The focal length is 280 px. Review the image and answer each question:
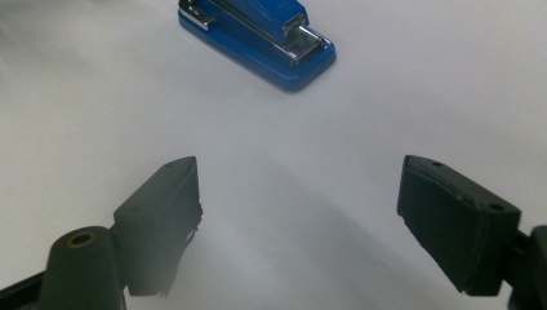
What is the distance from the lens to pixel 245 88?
0.191 meters

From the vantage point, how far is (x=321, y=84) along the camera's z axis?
0.611 feet

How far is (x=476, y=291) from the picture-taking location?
6.8 cm

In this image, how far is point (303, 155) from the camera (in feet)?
0.529

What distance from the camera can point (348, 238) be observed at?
0.136 m

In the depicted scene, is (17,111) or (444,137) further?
(17,111)

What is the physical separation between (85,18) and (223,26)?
0.143 m

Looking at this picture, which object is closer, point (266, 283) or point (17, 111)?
point (266, 283)

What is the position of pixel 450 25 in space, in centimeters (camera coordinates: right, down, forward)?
(13.0, -9.4, 20.3)

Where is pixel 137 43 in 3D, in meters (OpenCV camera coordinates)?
(-0.110, -0.090, 0.226)

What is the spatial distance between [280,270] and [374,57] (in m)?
0.153

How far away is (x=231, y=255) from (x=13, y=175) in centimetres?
14.8

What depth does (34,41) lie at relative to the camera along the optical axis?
238mm

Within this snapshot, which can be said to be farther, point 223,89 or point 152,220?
point 223,89

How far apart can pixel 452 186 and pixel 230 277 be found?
0.337 ft

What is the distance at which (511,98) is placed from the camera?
0.167m

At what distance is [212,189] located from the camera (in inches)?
6.14

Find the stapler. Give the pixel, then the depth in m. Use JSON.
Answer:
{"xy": [258, 35], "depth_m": 0.186}
